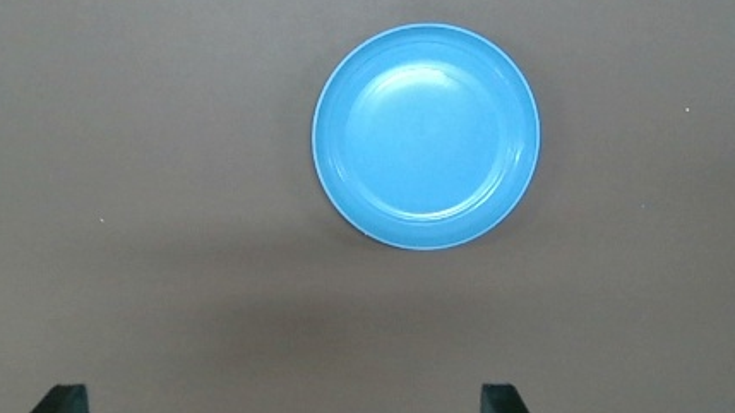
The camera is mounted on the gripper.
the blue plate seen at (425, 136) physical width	8 inches.
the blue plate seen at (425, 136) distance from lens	23 inches.
